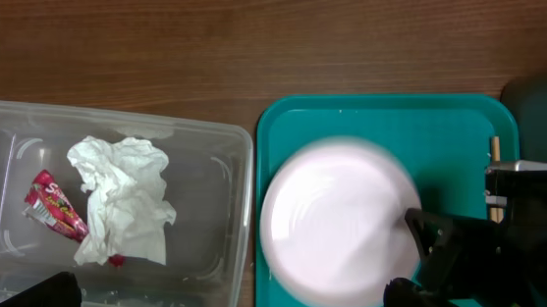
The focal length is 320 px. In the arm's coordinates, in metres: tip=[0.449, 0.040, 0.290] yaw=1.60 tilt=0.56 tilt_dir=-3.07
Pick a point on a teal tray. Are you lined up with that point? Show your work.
Teal tray: pixel (434, 128)
Spot straight below the gripper: (238, 236)
Error right in the picture ≈ 0.237 m
Error up in the picture ≈ 0.125 m
Picture right, in the arm's axes = (cos(yaw), sin(yaw)) = (cos(1.60), sin(1.60)) = (-0.029, 1.000)
Picture up, in the arm's axes = (-sin(yaw), cos(yaw)) = (-1.000, -0.029)
Move = error right · picture right + error up · picture up = 0.237 · (-0.029, 1.000) + 0.125 · (-1.000, -0.029) = (-0.132, 0.233) m
New position = tip + move = (0.449, 0.040) + (-0.132, 0.233) = (0.317, 0.273) m
Distance to move = √((-0.132)² + 0.233²) = 0.268 m
Lined up (within 0.02 m)? 0.268 ≥ 0.02, so no
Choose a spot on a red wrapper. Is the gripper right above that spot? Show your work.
Red wrapper: pixel (50, 210)
Spot straight below the gripper: (238, 236)
Error right in the picture ≈ -0.209 m
Error up in the picture ≈ 0.022 m
Picture right, in the arm's axes = (cos(yaw), sin(yaw)) = (cos(1.60), sin(1.60)) = (-0.029, 1.000)
Picture up, in the arm's axes = (-sin(yaw), cos(yaw)) = (-1.000, -0.029)
Move = error right · picture right + error up · picture up = -0.209 · (-0.029, 1.000) + 0.022 · (-1.000, -0.029) = (-0.016, -0.210) m
New position = tip + move = (0.449, 0.040) + (-0.016, -0.210) = (0.433, -0.170) m
Distance to move = √((-0.016)² + (-0.210)²) = 0.211 m
Lined up (within 0.02 m)? 0.211 ≥ 0.02, so no
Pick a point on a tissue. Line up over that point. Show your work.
Tissue: pixel (120, 167)
Spot straight below the gripper: (238, 236)
Error right in the picture ≈ -0.131 m
Error up in the picture ≈ 0.070 m
Picture right, in the arm's axes = (cos(yaw), sin(yaw)) = (cos(1.60), sin(1.60)) = (-0.029, 1.000)
Picture up, in the arm's axes = (-sin(yaw), cos(yaw)) = (-1.000, -0.029)
Move = error right · picture right + error up · picture up = -0.131 · (-0.029, 1.000) + 0.070 · (-1.000, -0.029) = (-0.066, -0.133) m
New position = tip + move = (0.449, 0.040) + (-0.066, -0.133) = (0.383, -0.093) m
Distance to move = √((-0.066)² + (-0.133)²) = 0.148 m
Lined up to begin with (within 0.02 m)? 0.148 ≥ 0.02, so no
